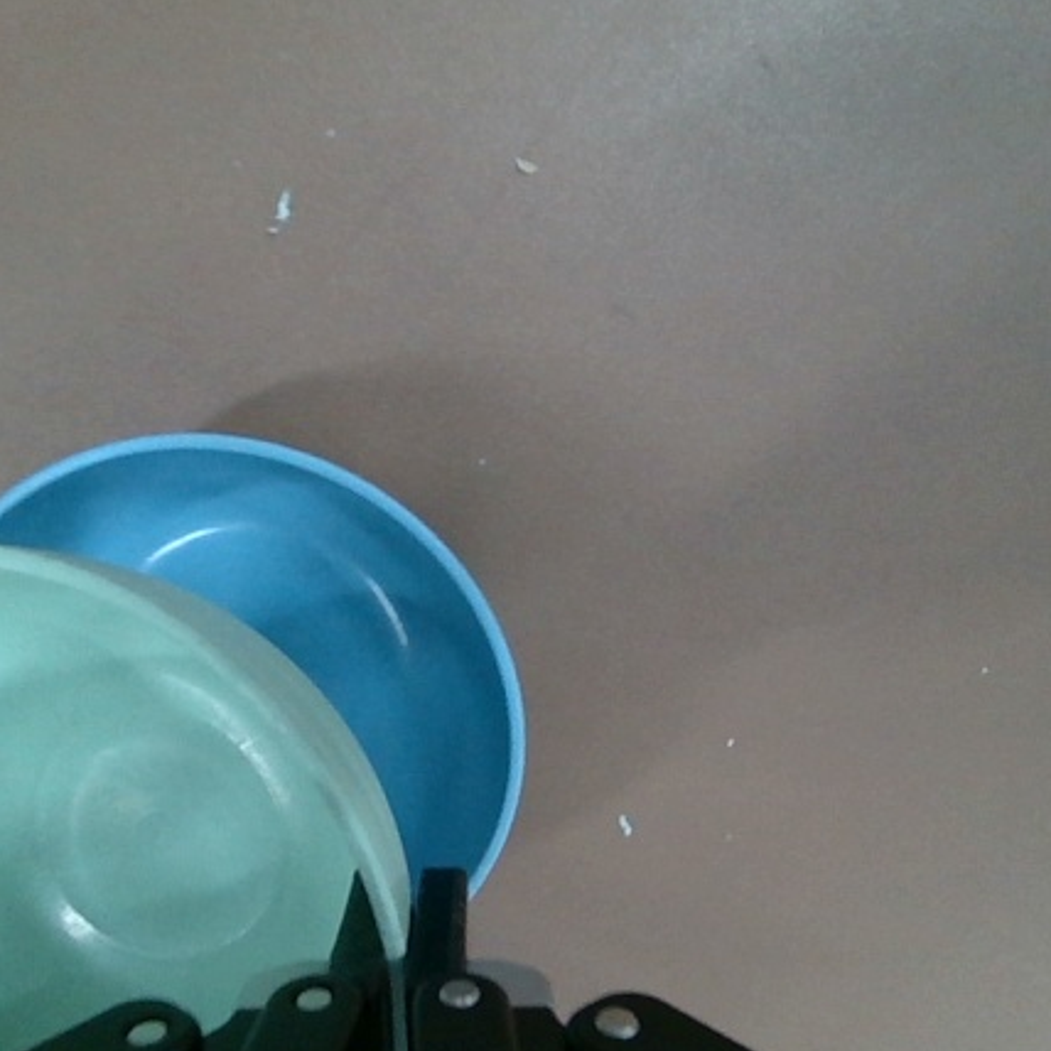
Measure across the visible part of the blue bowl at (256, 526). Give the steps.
Physical size: about 12.1 cm
Opposite edges: (90, 451), (522, 780)
Size in pixels = sqrt((522 - 90)^2 + (780 - 451)^2) = 543 px
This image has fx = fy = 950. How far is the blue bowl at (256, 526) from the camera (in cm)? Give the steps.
Depth = focal length * physical size / size in pixels = 950 * 12.1 / 543 = 21.2 cm
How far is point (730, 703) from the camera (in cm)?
25.6
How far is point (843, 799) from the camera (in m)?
0.264
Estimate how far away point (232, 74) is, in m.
0.215
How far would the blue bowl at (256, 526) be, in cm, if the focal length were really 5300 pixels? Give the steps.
Depth = focal length * physical size / size in pixels = 5300 * 12.1 / 543 = 118.1 cm
